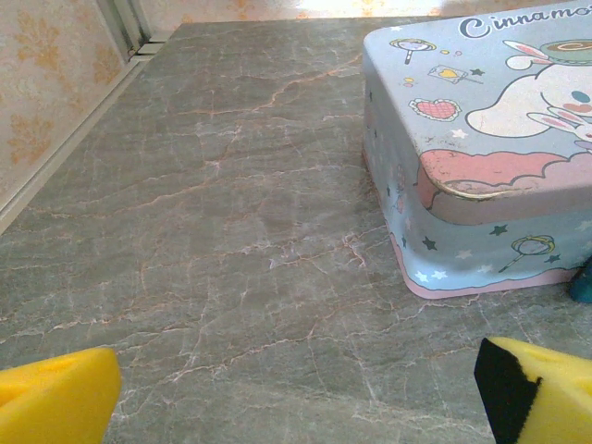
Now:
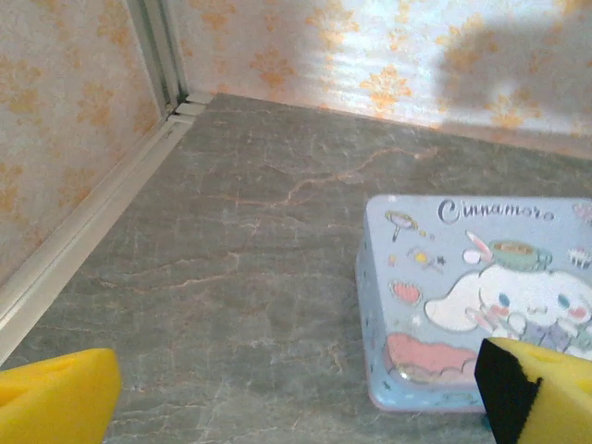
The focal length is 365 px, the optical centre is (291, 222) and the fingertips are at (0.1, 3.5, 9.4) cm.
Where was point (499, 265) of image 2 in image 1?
[560, 64]
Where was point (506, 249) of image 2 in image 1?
[566, 48]
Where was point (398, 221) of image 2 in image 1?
[408, 46]
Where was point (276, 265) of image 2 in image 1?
[265, 165]
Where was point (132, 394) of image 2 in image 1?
[93, 327]
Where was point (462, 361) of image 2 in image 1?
[541, 166]
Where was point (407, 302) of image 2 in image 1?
[440, 117]
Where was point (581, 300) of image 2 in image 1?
out of view
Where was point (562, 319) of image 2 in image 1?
out of view
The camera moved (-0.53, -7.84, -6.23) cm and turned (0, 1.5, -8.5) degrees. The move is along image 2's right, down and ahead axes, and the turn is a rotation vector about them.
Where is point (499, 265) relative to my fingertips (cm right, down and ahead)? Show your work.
Same point in image 1: (560, 64)
Lens distortion: small
With the camera's turn undone = (560, 64) rotated by (0, -1.5, 8.5) degrees = (565, 107)
Disparity in y = 107 − 265 = -158 px
Pixels from centre = 107 − 222 = -115 px
Depth = (focal length × move down − pixels from centre × move ahead) / disparity = (365 × (-7.84) − (-115) × (-6.23)) / (-158) = (-2861.6 − 716.45) / (-158) = -3578.05 / (-158) = 22.6 cm
Right of the camera = (x − centre x) × depth / focal length = (499 − 291) × 22.6 / 365 = 12.9 cm
Down from the camera = (y − centre y) × depth / focal length = (265 − 222) × 22.6 / 365 = 2.7 cm
From the fingertips = (right, down, depth) − fingertips = (12.9, 2.7, 22.6) − (0.1, 3.5, 9.4) = (12.8, -0.8, 13.2) cm
Would the fingertips close on that exact spot? no
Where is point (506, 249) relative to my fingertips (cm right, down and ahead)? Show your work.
Same point in image 1: (566, 48)
Lens distortion: small
With the camera's turn undone = (566, 48) rotated by (0, -1.5, 8.5) degrees = (573, 92)
Disparity in y = 92 − 249 = -157 px
Pixels from centre = 92 − 222 = -130 px
Depth = (focal length × move down − pixels from centre × move ahead) / disparity = (365 × (-7.84) − (-130) × (-6.23)) / (-157) = (-2861.6 − 809.9) / (-157) = -3671.5 / (-157) = 23.4 cm
Right of the camera = (x − centre x) × depth / focal length = (506 − 291) × 23.4 / 365 = 13.8 cm
Down from the camera = (y − centre y) × depth / focal length = (249 − 222) × 23.4 / 365 = 1.7 cm
From the fingertips = (right, down, depth) − fingertips = (13.8, 1.7, 23.4) − (0.1, 3.5, 9.4) = (13.7, -1.8, 14.0) cm
Would the fingertips close on that exact spot? no
